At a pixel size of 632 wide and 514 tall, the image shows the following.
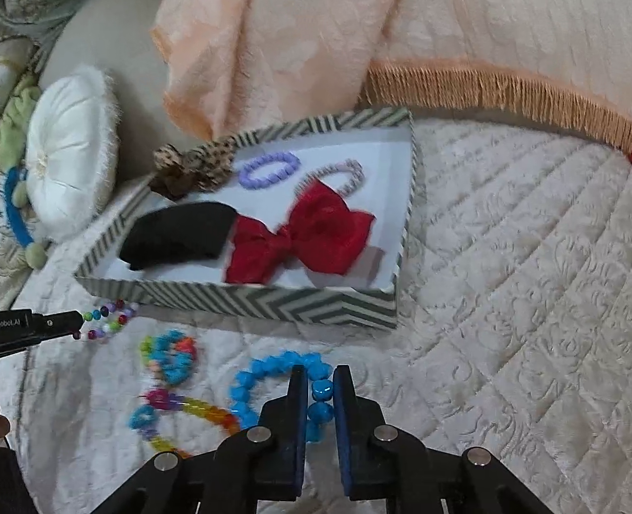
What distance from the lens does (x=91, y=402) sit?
0.18m

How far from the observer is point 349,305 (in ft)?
0.47

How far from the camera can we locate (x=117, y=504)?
40mm

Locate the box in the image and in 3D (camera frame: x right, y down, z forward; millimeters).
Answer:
(238,302), at (-46, 26, 171)

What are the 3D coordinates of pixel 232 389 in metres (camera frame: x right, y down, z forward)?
(-0.048, 0.074, 0.156)

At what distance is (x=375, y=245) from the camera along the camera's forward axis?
0.20m

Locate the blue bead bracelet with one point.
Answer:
(262, 382)

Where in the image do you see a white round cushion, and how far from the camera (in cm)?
(72,158), 39.8 cm

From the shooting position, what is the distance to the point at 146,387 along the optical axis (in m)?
0.18

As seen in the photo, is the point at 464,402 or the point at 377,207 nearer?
the point at 464,402

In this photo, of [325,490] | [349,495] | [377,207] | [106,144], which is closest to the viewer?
[349,495]

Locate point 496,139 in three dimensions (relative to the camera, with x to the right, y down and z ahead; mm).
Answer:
(187, -130, 260)

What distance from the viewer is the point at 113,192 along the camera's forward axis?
548 mm

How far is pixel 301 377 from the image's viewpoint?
107 mm

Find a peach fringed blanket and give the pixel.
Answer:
(311, 26)

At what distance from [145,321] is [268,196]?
16.0cm

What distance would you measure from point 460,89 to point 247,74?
274 millimetres

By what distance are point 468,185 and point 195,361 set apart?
245 mm

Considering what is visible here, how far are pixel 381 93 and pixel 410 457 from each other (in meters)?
0.35

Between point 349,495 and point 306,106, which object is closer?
point 349,495

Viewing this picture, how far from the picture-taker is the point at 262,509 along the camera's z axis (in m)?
0.10
